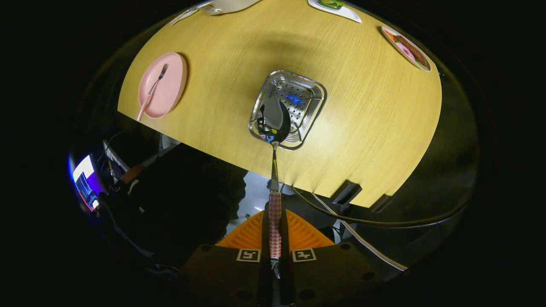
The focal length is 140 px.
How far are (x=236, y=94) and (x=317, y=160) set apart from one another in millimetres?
227

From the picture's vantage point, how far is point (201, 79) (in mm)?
222

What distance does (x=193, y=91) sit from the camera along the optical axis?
237 millimetres

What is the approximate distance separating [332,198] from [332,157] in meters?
0.13

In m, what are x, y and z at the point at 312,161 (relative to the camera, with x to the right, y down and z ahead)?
(0.078, 0.007, 0.294)

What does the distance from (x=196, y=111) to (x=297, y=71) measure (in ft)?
0.77

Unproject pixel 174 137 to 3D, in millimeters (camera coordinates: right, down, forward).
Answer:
(-279, -66, 304)

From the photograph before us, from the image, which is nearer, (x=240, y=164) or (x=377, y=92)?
(x=377, y=92)

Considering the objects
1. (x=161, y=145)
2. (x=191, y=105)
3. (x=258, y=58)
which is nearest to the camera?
(x=258, y=58)

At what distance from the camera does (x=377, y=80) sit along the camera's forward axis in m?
0.18

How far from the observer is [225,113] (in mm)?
261

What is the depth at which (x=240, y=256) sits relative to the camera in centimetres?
5.9

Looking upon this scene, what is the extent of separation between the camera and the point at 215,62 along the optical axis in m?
0.20

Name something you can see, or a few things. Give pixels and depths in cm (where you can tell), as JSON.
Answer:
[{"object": "fork", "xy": [150, 93]}, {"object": "round pink plate", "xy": [173, 82], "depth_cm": 22.0}, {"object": "cutlery holder", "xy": [298, 96], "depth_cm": 21.4}, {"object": "pale wooden table", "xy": [363, 128], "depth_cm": 24.2}, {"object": "spoon", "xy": [274, 170]}]

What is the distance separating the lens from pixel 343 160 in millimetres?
284

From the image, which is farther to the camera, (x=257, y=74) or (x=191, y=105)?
(x=191, y=105)

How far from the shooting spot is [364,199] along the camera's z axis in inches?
13.37

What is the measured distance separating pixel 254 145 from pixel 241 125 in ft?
0.18
